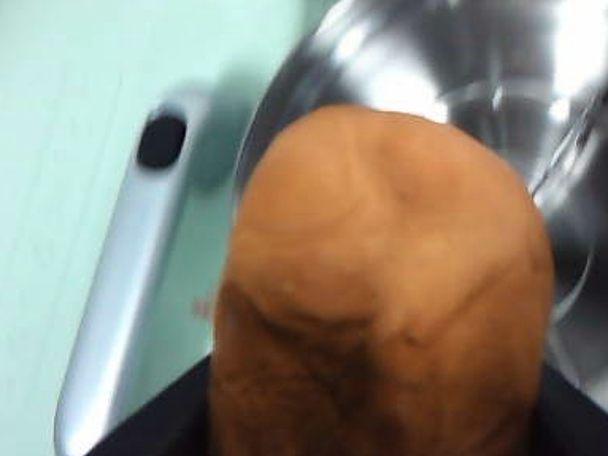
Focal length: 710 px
Input: Is it the case that the potato at (386, 328) lies farther from the camera than pixel (121, 251)? Answer yes or no.
Output: no
Input: Compute the depth of pixel (478, 334) in camera coordinates. Reply in plain English.
Output: I'd estimate 3.5 in.
Input: Pixel (213, 240) vs pixel (478, 278): is the first one farther from the camera? Answer yes or no.
Output: yes
Input: Pixel (110, 29) to the potato at (386, 328), how far? Reply in plain English.
Output: It's about 9.8 in.
Input: Compared with pixel (518, 334), is pixel (110, 29) farther from the camera? Answer yes or no.
Output: yes
Input: Find the real distance, not the image one, between pixel (213, 240) and pixel (518, 334). Reply in plain English.
Output: About 7.4 in apart.
Input: Pixel (34, 132) — depth? Reply in plain English.
Output: 12.0 in.
Input: Determine the distance from pixel (121, 251) to pixel (478, 278). Reply in plain English.
Output: It comes to 6.8 in.
